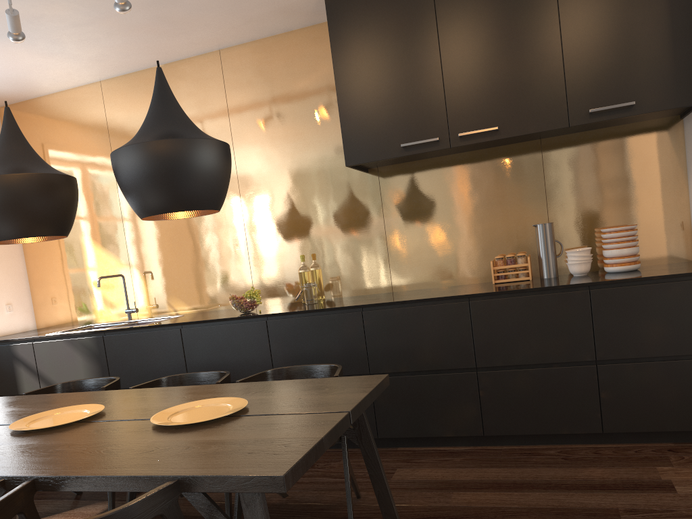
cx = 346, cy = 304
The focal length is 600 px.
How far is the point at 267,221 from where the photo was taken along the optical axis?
4.42 metres

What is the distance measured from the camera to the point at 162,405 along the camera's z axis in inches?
96.7

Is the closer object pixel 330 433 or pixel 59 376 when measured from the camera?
pixel 330 433

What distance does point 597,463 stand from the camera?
2999 millimetres

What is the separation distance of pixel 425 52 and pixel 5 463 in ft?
9.68

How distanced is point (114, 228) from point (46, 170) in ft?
8.85

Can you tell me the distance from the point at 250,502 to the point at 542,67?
111 inches

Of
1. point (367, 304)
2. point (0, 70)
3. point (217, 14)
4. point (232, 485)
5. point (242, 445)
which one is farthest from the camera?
point (0, 70)

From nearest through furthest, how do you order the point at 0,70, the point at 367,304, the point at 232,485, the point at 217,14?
the point at 232,485
the point at 367,304
the point at 217,14
the point at 0,70

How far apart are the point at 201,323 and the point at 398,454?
152 cm

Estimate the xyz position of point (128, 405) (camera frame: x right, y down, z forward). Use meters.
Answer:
(-0.93, 0.43, 2.55)

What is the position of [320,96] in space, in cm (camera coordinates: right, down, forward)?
(-18, -145, 418)

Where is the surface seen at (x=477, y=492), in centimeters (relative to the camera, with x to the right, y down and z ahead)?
(62, 89, 284)

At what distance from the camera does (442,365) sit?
11.2 feet

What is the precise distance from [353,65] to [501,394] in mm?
2133

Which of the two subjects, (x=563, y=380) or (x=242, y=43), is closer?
(x=563, y=380)

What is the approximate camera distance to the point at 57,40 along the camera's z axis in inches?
151

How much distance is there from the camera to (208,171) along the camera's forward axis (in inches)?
78.8

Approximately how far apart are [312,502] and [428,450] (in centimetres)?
85

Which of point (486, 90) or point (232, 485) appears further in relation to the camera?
point (486, 90)

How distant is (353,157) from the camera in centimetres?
367

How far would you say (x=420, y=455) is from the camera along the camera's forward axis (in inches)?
135

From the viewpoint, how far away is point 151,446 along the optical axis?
74.3 inches
